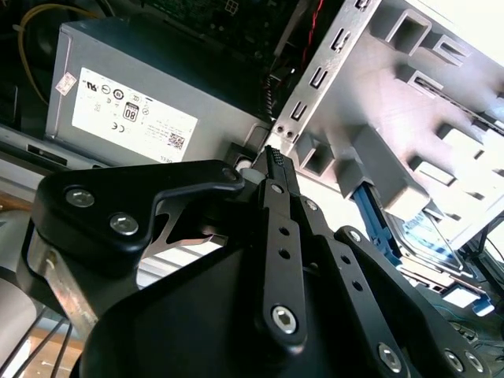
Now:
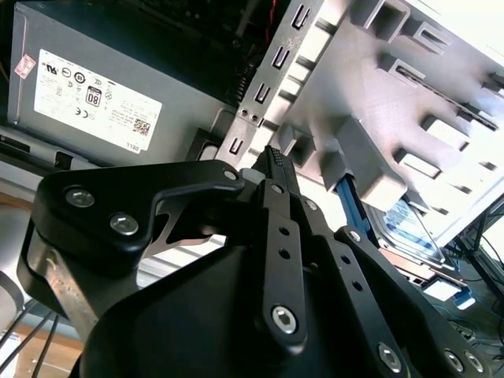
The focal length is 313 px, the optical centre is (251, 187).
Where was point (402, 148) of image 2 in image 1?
[418, 156]
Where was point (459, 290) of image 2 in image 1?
[478, 297]
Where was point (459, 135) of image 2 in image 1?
[474, 143]
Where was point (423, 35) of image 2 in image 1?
[442, 48]
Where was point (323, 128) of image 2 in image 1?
[340, 137]
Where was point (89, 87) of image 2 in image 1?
[127, 103]
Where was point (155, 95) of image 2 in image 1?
[191, 111]
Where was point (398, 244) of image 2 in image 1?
[419, 252]
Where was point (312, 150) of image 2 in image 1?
[330, 158]
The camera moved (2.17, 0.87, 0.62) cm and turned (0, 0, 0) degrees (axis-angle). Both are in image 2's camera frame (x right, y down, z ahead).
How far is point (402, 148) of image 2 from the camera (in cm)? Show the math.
Same point in image 1: (418, 156)
Lens distortion: small
Corrected for the turn = (418, 156) rotated by (0, 0, 0) degrees = (418, 156)
Disparity in x = 418 - 402 = 16 px
Pixels from centre = 418 - 251 = 167 px
Depth = (focal length · move right - pixels from centre · move ahead) / disparity = (313 · 2.17 - 167 · 0.62) / 16 = (679.21 - 103.54) / 16 = 575.67 / 16 = 36.0 cm
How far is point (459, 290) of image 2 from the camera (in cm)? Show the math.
Same point in image 1: (478, 297)
Lens distortion: small
Corrected for the turn = (478, 297) rotated by (0, 0, 0) degrees = (478, 297)
Disparity in x = 478 - 459 = 19 px
Pixels from centre = 478 - 251 = 227 px
Depth = (focal length · move right - pixels from centre · move ahead) / disparity = (313 · 2.17 - 227 · 0.62) / 19 = (679.21 - 140.74) / 19 = 538.47 / 19 = 28.3 cm
